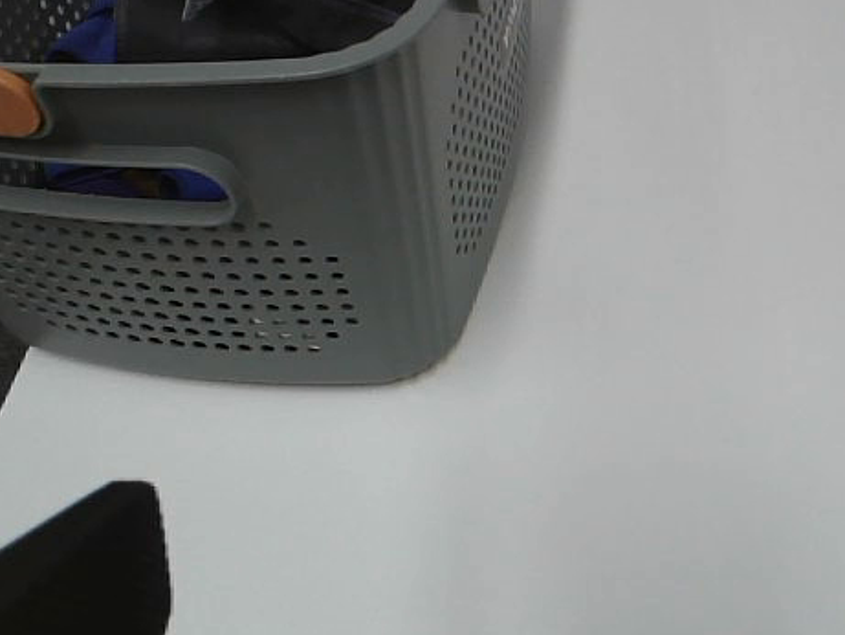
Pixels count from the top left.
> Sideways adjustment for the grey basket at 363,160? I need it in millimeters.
left by 52 mm
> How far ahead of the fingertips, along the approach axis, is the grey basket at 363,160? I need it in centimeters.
around 20.7 cm
